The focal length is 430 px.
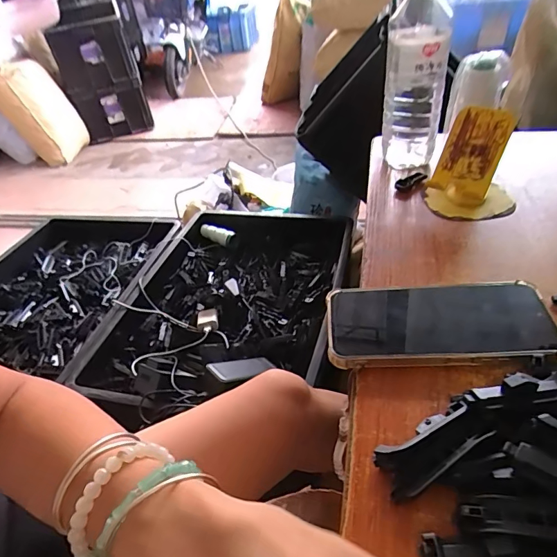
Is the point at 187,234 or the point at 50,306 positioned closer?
the point at 50,306

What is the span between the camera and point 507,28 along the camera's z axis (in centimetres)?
171.2

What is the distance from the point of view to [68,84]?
8.049ft

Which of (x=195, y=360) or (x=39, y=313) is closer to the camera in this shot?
(x=195, y=360)

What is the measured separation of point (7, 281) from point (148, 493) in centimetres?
105.4

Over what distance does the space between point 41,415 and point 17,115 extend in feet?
8.27

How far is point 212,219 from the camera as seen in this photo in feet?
3.71

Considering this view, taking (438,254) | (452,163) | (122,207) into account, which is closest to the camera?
(438,254)

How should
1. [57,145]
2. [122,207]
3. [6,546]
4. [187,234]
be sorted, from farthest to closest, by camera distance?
[57,145] > [122,207] > [187,234] > [6,546]

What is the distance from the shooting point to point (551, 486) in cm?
21.5

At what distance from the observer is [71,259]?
1.10 metres

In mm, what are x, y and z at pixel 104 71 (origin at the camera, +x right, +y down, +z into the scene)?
(-968, -1149, 2443)

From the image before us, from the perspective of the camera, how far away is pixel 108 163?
7.816 feet

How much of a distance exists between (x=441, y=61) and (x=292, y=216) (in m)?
0.62

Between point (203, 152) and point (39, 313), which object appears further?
point (203, 152)

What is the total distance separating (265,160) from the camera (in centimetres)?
213.6

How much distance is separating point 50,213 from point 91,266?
41.03 inches

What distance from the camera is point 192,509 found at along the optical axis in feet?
0.58

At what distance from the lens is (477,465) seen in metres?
0.24

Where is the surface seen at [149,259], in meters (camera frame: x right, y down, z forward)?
(-0.317, -0.046, 1.058)

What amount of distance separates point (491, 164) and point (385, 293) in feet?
0.64

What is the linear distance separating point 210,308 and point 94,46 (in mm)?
2139

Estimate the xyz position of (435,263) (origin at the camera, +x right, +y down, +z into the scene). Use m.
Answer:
(0.148, -0.014, 0.410)
